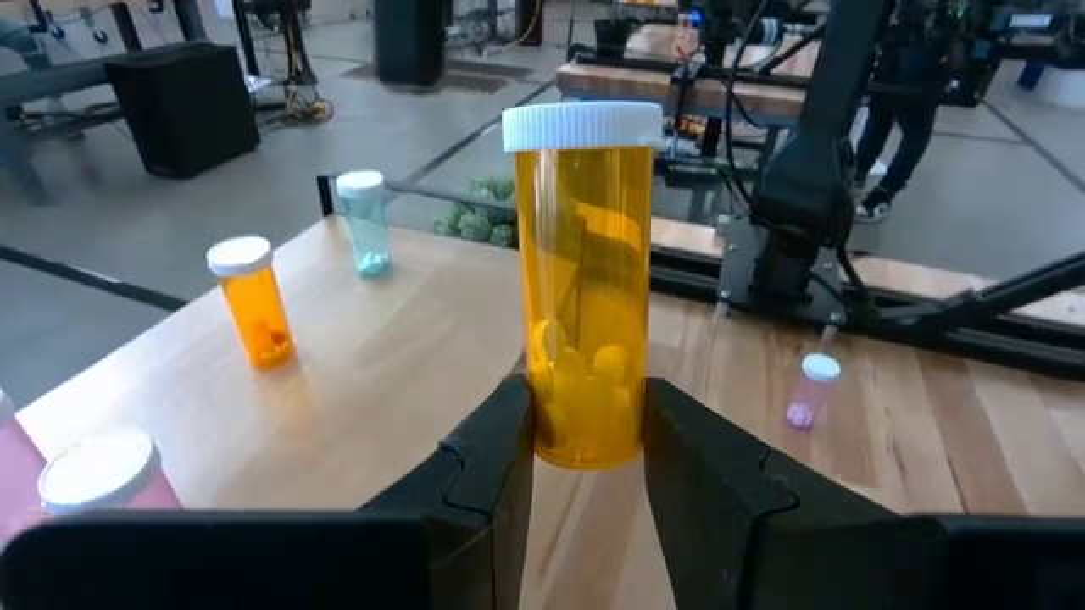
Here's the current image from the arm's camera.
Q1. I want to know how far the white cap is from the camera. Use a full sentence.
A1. The camera depth at the white cap is 8.3cm.

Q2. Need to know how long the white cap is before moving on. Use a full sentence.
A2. The actual length of the white cap is close to 2.6cm.

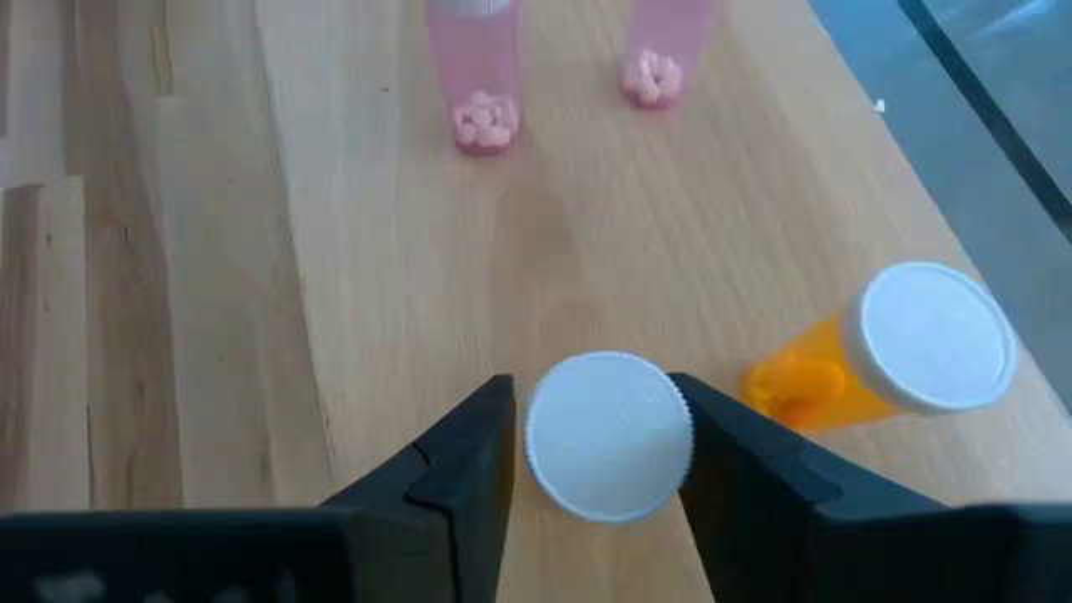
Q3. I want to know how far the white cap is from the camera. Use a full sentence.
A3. The camera depth at the white cap is 8.3cm.

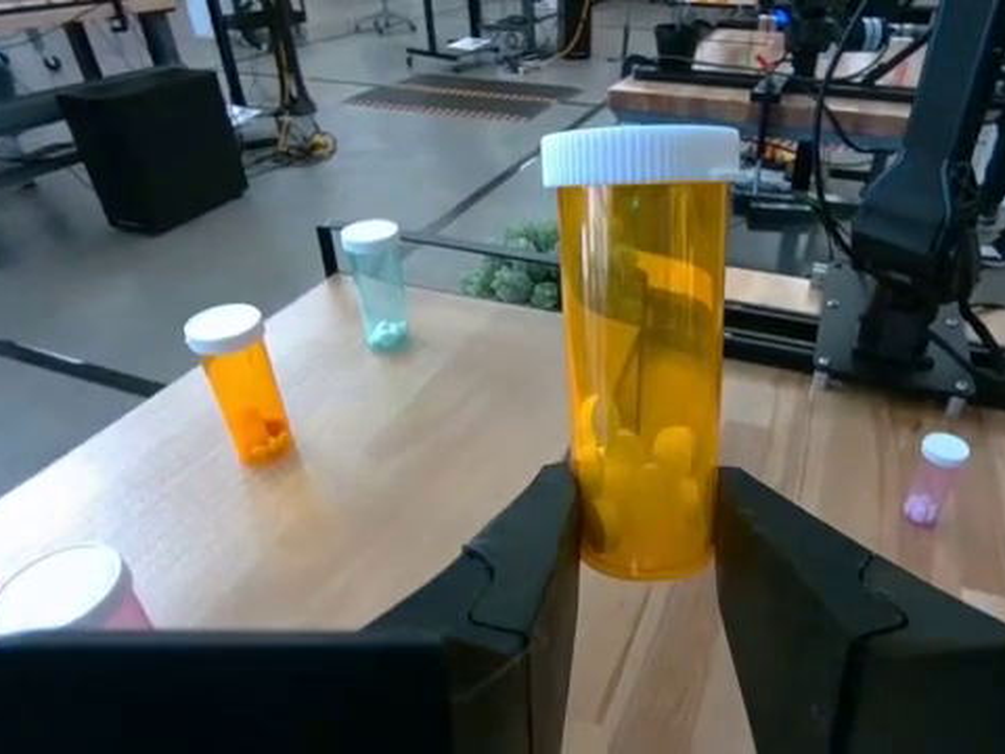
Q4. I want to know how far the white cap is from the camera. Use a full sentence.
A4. The camera depth at the white cap is 8.3cm.

